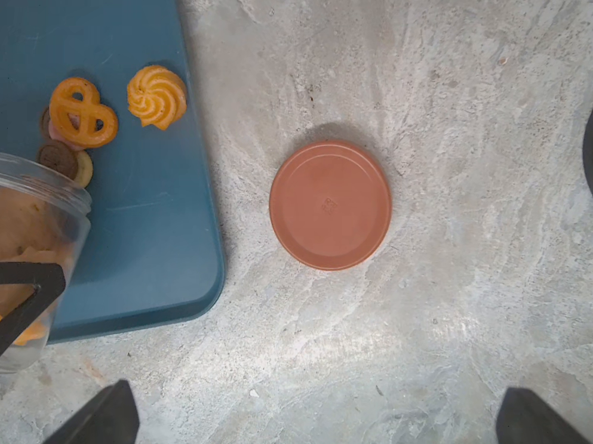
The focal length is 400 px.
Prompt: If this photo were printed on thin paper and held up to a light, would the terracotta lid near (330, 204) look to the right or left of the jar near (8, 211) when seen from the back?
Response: left

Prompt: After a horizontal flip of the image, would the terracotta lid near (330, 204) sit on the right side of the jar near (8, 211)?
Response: no

